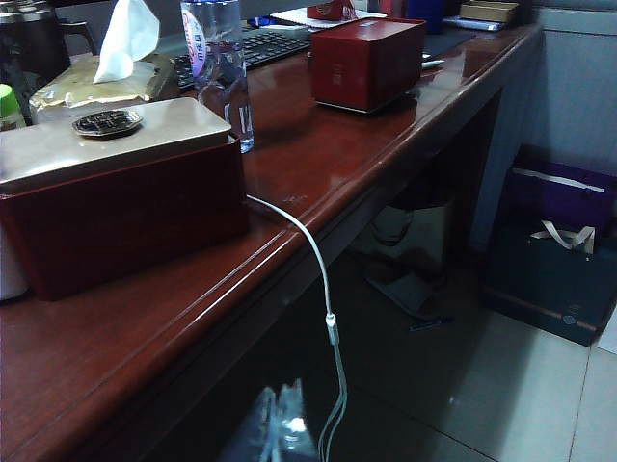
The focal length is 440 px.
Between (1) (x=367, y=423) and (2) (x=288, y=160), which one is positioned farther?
(1) (x=367, y=423)

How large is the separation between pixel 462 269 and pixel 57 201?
139.7 centimetres

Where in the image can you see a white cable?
[324, 279]

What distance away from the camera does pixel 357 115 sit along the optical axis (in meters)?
0.588

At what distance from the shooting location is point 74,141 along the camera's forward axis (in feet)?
0.953

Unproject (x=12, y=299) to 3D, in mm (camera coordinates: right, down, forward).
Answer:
(-203, 47, 295)

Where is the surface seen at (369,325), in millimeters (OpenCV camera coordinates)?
(163, 284, 1289)

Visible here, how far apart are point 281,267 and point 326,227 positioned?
0.067 meters

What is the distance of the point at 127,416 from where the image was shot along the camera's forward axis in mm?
238

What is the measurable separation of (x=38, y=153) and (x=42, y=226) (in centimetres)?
4.7

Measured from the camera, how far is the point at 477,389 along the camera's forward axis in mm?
1104

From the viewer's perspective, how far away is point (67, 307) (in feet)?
0.946

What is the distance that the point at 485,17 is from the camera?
105.9cm

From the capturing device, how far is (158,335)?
26.7cm

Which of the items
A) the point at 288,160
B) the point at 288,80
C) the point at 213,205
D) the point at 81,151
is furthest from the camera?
the point at 288,80

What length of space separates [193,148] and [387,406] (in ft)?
3.111

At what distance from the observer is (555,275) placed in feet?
3.891

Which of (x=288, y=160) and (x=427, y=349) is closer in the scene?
(x=288, y=160)
